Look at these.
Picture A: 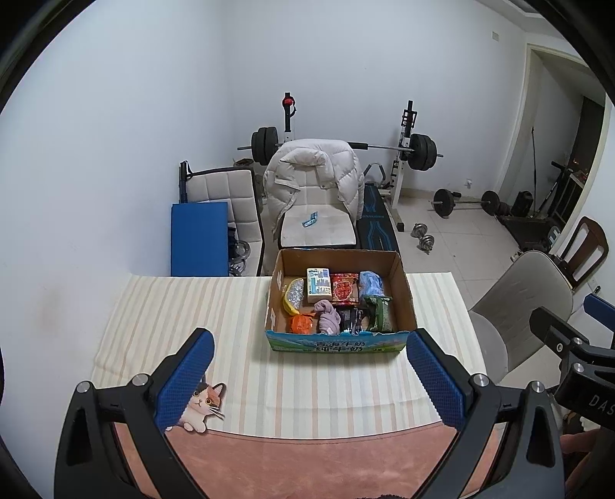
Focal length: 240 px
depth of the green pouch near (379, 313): 53.3 cm
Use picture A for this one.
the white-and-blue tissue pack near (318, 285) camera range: 61.0 cm
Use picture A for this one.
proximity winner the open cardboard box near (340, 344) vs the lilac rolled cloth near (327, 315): the open cardboard box
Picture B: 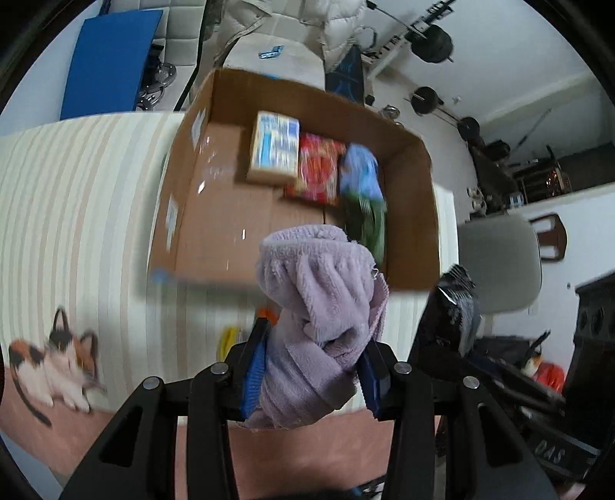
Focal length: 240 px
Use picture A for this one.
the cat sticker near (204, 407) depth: 42.2 cm
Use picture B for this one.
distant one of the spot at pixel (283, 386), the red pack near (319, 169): the red pack near (319, 169)
